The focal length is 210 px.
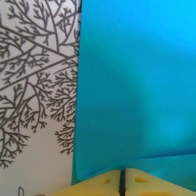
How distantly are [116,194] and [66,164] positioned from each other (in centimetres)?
2.1

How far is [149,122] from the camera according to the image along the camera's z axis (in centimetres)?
8.8

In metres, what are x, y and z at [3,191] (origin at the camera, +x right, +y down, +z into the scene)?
(-0.030, 0.030, 0.070)

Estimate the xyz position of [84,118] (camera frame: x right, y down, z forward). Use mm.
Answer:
(-5, 7, 74)

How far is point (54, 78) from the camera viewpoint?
0.213 feet

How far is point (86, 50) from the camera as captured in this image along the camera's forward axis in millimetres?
66

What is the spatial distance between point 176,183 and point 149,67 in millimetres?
66

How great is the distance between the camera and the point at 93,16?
0.063 m

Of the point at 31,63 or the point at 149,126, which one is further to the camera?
the point at 149,126

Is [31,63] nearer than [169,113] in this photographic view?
Yes

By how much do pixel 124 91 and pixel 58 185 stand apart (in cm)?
4.3

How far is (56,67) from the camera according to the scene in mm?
64

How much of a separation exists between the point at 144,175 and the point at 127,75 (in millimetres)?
39

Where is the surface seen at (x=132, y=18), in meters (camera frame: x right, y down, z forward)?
(0.011, -0.026, 0.069)

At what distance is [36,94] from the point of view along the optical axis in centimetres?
6.4

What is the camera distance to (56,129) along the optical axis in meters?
0.071

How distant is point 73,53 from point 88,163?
0.043 m

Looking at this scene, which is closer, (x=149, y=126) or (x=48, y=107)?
(x=48, y=107)

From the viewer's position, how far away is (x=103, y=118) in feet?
0.254

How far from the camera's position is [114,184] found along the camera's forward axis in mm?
74

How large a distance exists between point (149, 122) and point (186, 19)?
4.4 cm
